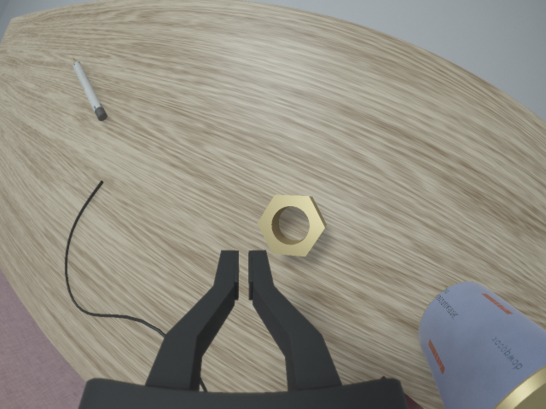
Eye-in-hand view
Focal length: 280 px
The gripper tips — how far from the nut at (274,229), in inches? Approximately 2.0 in.
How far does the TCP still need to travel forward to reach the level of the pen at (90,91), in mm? 184 mm in the pointing direction.
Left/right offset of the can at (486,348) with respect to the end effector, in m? Best guess: 0.107 m to the right.
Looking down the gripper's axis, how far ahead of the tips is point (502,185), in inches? Close to 0.8 in.
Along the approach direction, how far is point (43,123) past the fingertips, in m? Point (43,123) is 0.226 m ahead.
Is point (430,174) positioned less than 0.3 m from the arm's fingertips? Yes
